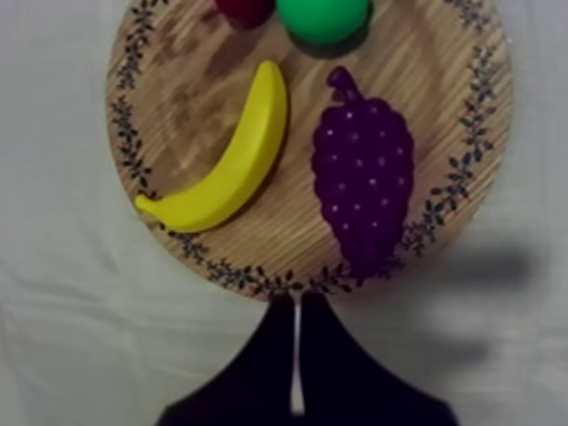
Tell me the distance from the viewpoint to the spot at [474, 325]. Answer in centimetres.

Looks like 32.4 cm.

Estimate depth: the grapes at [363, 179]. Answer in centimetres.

Estimated at 28.3 cm.

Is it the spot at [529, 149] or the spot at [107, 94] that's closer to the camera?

the spot at [529, 149]

